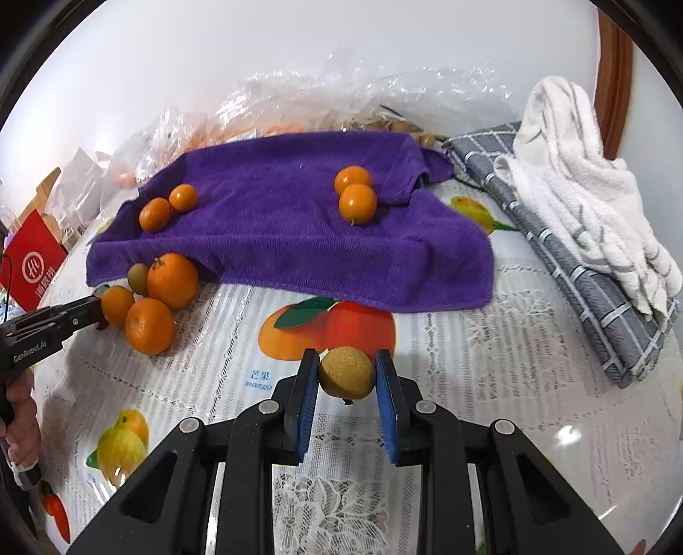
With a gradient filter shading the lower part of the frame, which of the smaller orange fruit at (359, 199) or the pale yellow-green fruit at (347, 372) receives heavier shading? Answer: The pale yellow-green fruit
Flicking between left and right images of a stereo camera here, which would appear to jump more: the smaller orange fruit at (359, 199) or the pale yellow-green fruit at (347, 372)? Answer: The pale yellow-green fruit
